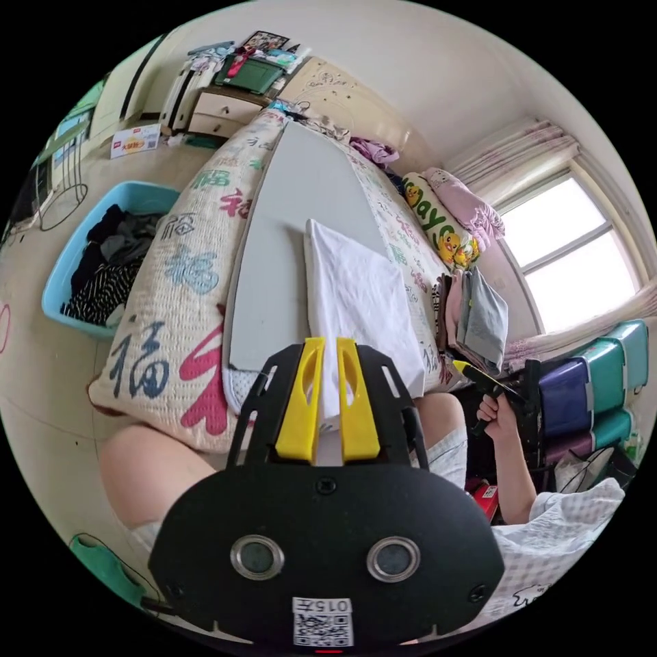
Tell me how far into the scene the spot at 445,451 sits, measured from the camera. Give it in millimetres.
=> 396
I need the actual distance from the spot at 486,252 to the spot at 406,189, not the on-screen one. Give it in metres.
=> 0.955
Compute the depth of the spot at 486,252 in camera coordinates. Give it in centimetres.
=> 135.8
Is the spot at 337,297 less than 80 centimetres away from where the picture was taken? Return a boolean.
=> true
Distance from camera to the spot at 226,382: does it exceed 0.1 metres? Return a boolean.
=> true
